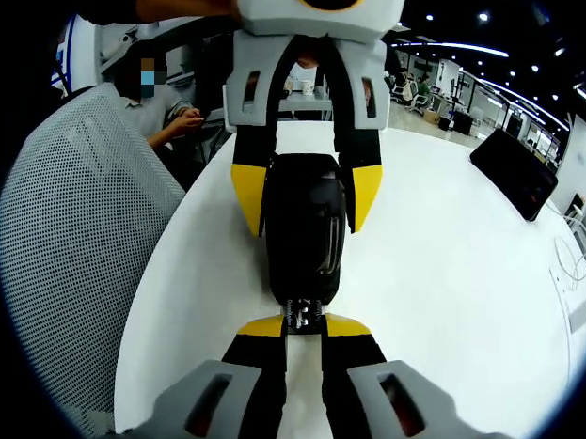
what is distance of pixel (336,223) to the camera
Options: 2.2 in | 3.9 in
3.9 in
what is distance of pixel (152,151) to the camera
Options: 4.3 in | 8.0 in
8.0 in
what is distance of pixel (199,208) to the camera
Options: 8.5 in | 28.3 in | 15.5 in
8.5 in
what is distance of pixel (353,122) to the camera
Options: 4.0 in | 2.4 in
4.0 in
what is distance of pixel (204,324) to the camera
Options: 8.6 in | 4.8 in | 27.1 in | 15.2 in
4.8 in
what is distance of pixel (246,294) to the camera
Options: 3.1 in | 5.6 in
5.6 in
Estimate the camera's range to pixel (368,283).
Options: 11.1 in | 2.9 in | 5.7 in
5.7 in
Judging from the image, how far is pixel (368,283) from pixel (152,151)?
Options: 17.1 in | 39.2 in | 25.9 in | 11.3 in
11.3 in
